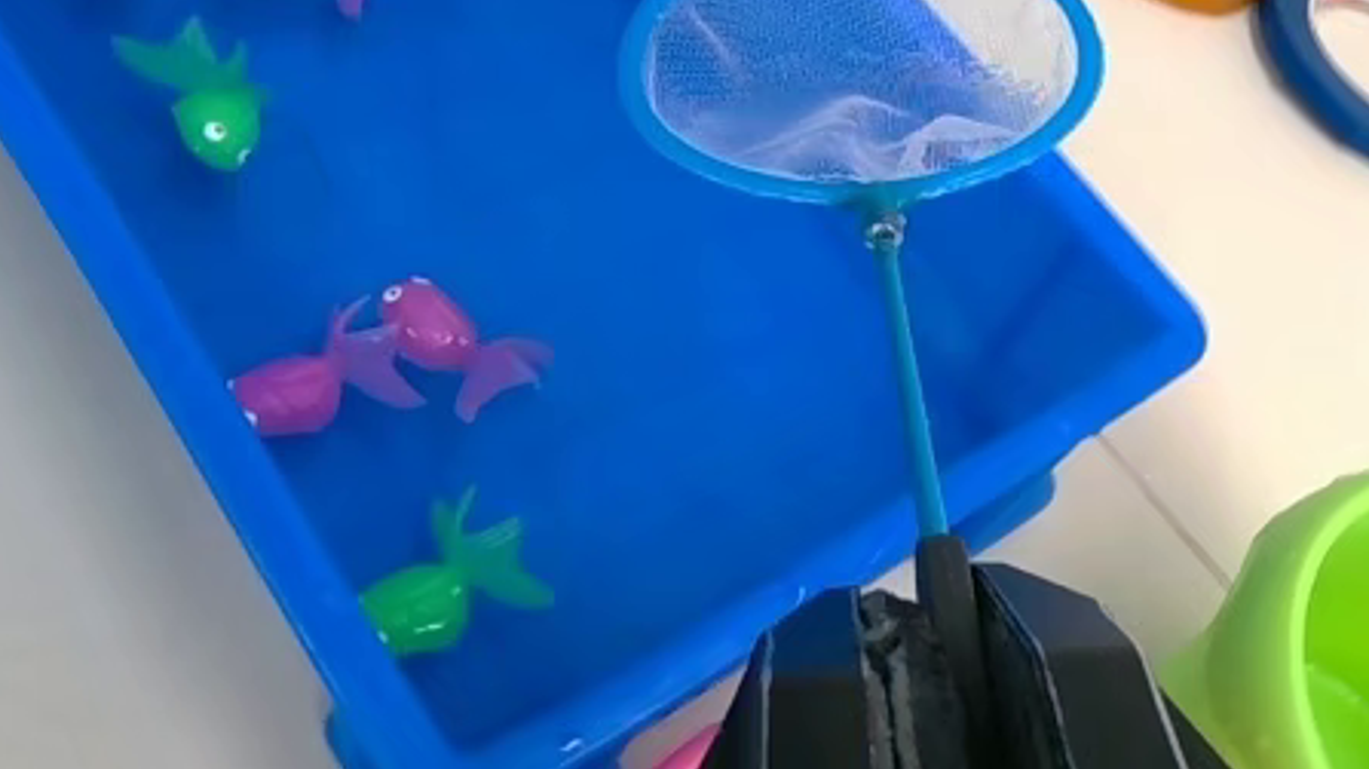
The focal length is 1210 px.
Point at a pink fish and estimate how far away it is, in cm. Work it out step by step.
Position in the image: (436, 332)
Edge pixels: (382, 313), (510, 386)
Size in the image = √((510 - 382)² + (386 - 313)²) = 147 px
Actual size ≈ 3.2 cm
Depth = focal length · actual size / size in the image = 1210 · 3.2 / 147 = 26.3 cm
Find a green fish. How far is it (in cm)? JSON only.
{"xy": [218, 111], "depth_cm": 27.0}
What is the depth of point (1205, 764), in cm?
6.8
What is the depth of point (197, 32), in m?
0.286
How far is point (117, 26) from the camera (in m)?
0.283
